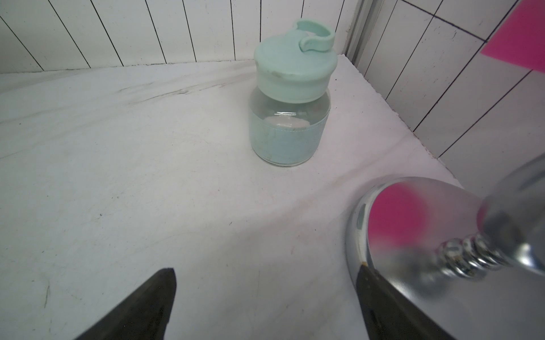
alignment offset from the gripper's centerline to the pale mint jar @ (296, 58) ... right: 2 centimeters; up: 9 centimeters
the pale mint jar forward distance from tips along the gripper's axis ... 11 centimeters
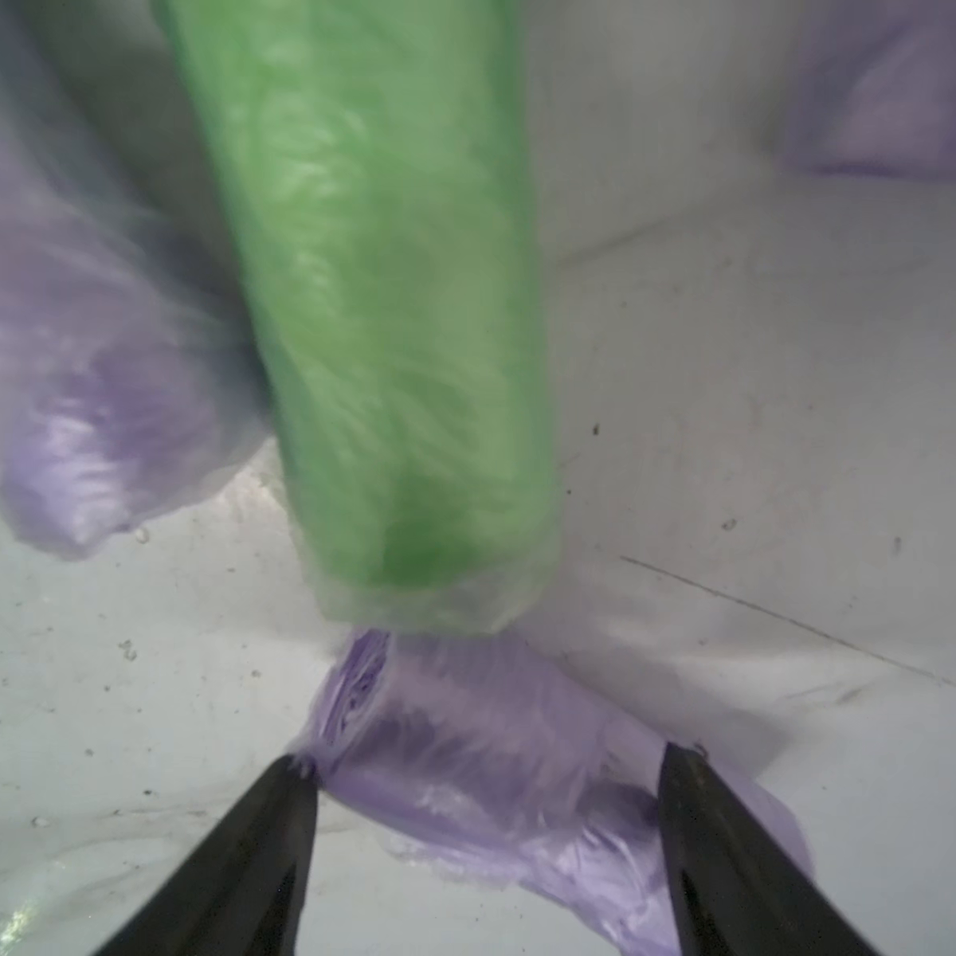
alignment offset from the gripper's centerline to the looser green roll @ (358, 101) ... left: 1 centimeter; up: 9 centimeters
